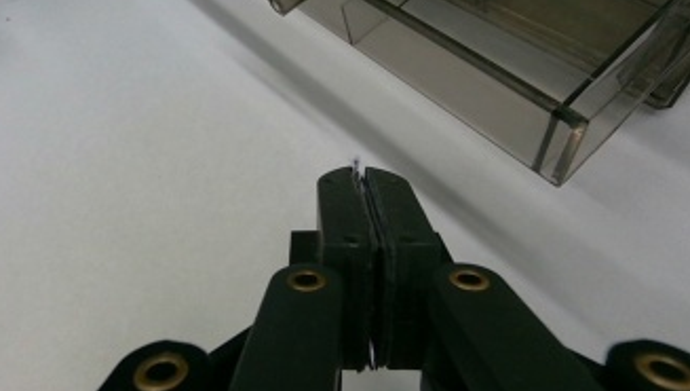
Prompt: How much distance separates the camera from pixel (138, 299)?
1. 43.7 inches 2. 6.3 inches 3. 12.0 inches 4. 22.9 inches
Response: 2

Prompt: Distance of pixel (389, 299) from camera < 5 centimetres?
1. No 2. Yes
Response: 1

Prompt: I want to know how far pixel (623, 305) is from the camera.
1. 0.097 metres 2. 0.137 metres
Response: 2

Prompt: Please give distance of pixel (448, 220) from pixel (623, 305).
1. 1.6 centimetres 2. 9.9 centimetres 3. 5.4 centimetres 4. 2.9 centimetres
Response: 3

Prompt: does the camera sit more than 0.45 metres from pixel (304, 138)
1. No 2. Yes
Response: 1

